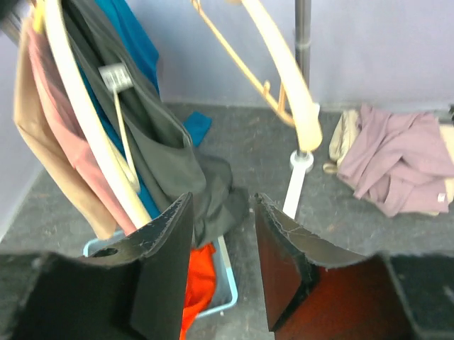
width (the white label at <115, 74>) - 0.028 metres.
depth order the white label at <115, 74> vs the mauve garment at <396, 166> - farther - The mauve garment.
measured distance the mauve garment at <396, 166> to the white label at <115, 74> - 0.555 metres.
